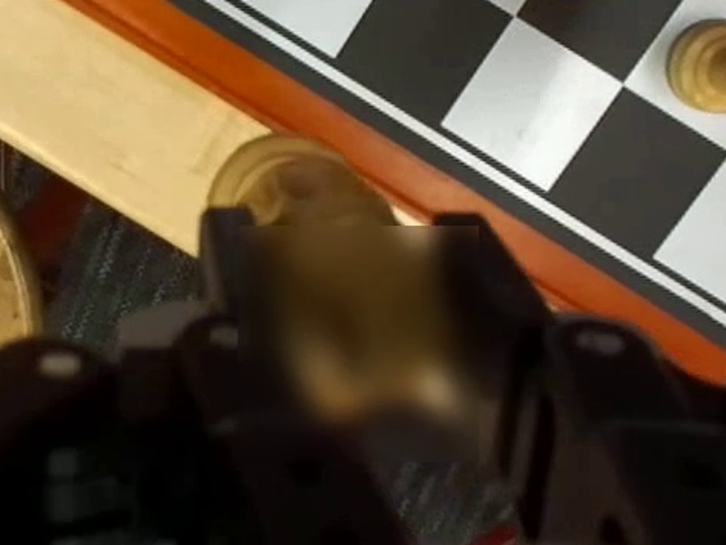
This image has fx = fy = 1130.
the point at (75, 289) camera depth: 131.7 cm
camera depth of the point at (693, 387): 13.8 cm
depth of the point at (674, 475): 10.5 cm
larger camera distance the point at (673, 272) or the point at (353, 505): The point at (673, 272)
